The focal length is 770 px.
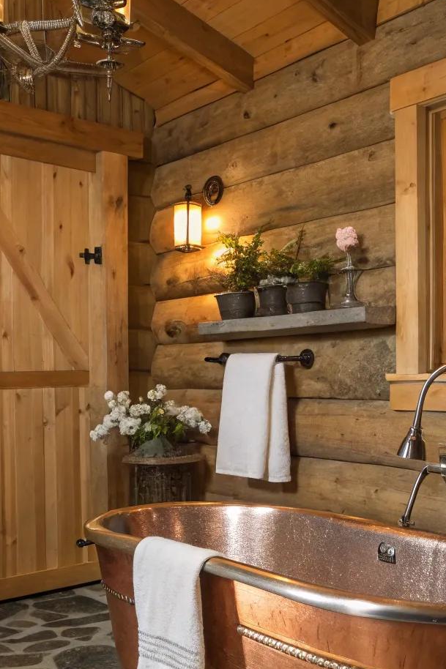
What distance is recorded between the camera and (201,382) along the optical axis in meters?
3.76

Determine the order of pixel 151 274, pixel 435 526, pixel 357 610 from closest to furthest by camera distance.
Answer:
pixel 357 610 < pixel 435 526 < pixel 151 274

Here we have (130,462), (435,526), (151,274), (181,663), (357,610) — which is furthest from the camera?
(151,274)

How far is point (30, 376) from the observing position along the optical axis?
3.76m

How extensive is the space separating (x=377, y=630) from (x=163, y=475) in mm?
1985

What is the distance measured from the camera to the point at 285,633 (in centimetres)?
171

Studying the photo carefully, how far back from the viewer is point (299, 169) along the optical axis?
129 inches

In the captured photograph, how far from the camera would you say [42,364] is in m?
3.82

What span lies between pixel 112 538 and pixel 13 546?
1.64 meters

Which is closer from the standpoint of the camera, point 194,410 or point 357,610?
point 357,610

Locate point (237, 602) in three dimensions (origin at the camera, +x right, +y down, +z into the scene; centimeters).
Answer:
(4, 65, 182)

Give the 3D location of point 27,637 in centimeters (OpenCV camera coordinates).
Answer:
(-82, 127, 312)

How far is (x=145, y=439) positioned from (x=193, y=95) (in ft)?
5.56

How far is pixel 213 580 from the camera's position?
6.11ft

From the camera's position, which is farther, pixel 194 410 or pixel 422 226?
pixel 194 410

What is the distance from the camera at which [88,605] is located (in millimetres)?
3550

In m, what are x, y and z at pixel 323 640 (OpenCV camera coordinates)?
(0.22, 0.67, 1.63)

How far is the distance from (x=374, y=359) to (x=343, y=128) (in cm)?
91

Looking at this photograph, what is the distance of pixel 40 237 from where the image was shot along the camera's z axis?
386 cm

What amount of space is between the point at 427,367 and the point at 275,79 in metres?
1.49

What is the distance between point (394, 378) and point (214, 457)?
1218 millimetres

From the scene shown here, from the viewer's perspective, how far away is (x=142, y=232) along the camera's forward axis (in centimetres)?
424

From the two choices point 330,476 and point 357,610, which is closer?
point 357,610
